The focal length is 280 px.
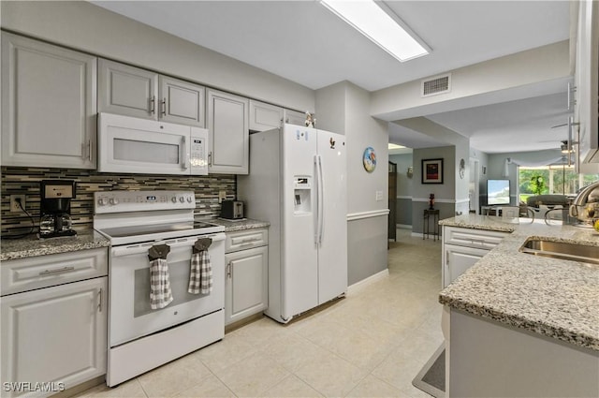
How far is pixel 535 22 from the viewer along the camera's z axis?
2057mm

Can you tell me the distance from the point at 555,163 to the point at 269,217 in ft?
33.3

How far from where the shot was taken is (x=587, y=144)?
27.5 inches

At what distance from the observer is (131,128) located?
206cm

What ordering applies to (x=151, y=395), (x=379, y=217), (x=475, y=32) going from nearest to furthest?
1. (x=151, y=395)
2. (x=475, y=32)
3. (x=379, y=217)

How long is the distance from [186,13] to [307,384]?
267 cm

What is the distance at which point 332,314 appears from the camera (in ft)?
9.04

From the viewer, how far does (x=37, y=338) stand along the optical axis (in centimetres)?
153

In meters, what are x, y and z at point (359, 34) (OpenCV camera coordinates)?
(0.49, -1.33, 2.25)

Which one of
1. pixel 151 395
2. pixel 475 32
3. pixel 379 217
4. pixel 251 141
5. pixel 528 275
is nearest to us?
pixel 528 275

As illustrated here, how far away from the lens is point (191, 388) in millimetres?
1746

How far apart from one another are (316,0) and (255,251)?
199 cm

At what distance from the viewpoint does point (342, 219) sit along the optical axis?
302 cm

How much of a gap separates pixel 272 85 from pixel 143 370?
273 cm

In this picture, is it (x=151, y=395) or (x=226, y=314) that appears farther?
(x=226, y=314)

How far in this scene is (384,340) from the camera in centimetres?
227

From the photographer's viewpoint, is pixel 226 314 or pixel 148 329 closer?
pixel 148 329

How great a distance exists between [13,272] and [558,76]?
13.1ft

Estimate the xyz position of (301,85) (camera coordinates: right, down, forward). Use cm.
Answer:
(3, -134, 330)

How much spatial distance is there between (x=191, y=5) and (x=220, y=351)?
8.24 ft

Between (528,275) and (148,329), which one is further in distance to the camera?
(148,329)

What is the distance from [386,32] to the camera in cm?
221

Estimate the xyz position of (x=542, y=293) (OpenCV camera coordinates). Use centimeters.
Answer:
(83, 32, 95)
